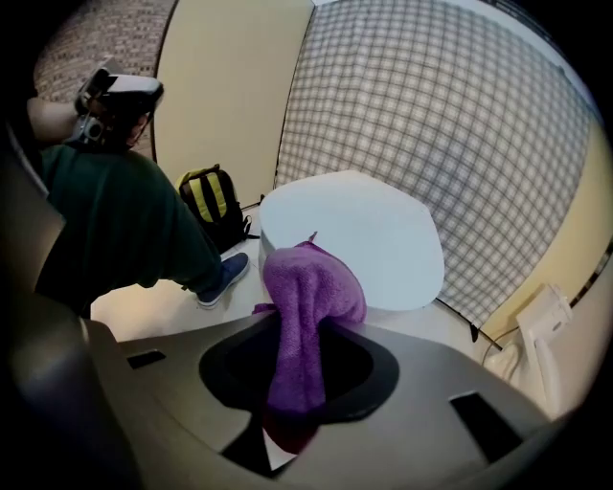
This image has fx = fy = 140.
Operator: quick q: the cloth at (311,287) under 0.06 m from the cam? (Y/N)
Robot: N.
Operator: How far away does the spot at pixel (362,214) sit from the point where this was shot, in metres? Roughly is fine.
Robot: ~0.29 m.
Operator: Which is farther from the spot the photo was taken from, the spot at pixel (335,296) or the spot at pixel (359,189)?
Robot: The spot at pixel (359,189).
